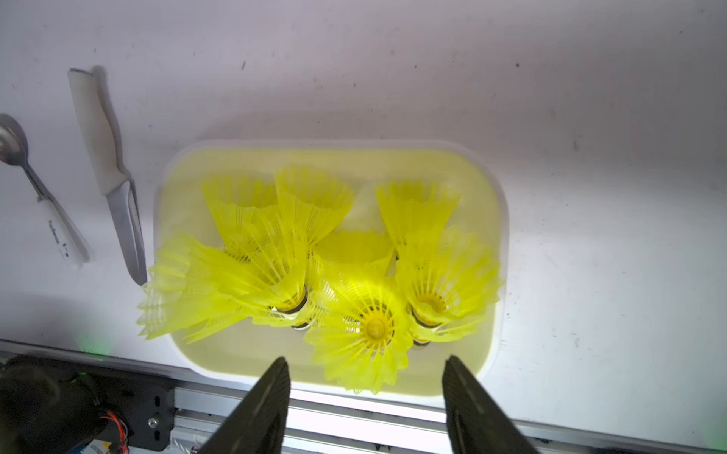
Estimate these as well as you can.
[INFO] the knife @ x=106, y=157 side relative to gripper (left/right): left
[INFO] the knife @ x=106, y=157 distance along gripper axis (cm): 18.3
